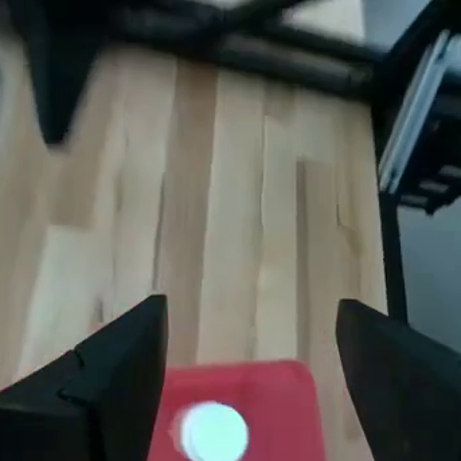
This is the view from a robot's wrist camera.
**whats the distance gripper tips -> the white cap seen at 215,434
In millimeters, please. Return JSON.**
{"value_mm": 190}

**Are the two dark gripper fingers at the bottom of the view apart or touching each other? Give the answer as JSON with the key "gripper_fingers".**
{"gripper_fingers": "apart"}

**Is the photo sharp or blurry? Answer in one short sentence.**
The photo is rather blurry.

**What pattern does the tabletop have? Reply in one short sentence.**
It has strips of wood in lighter and darker shades running side by side.

